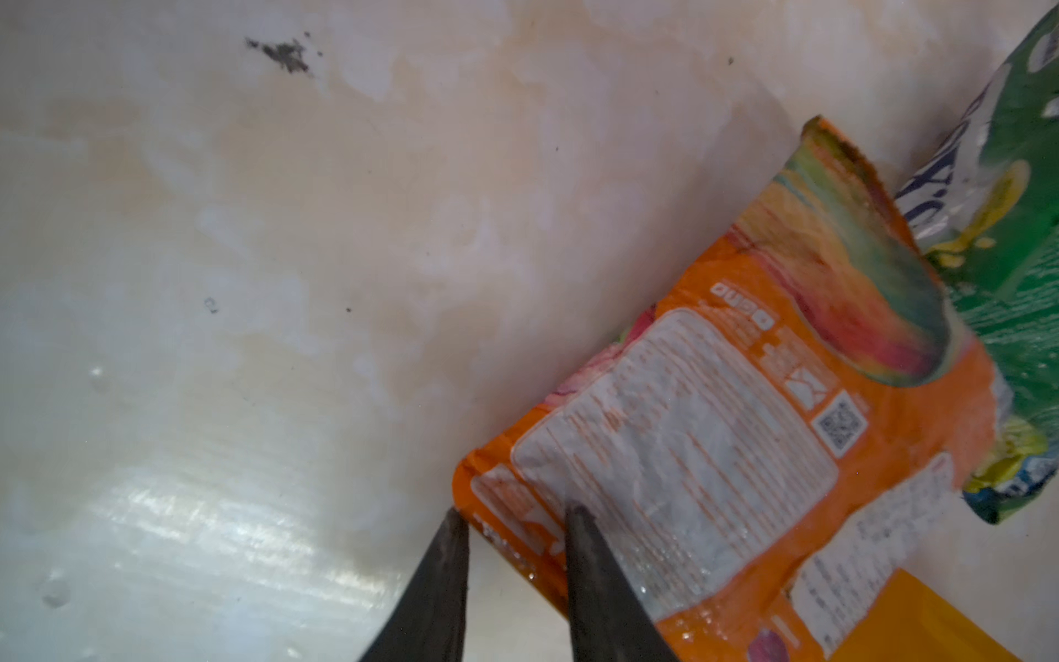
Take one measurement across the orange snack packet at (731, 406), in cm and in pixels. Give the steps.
Physical span ≈ 11.3 cm
Endpoints: (642, 315), (892, 571)
Span in the image = √((892 − 642)² + (571 − 315)²) = 358 px
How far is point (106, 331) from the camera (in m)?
0.084
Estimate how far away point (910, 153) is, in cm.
15.6
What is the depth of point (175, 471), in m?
0.089
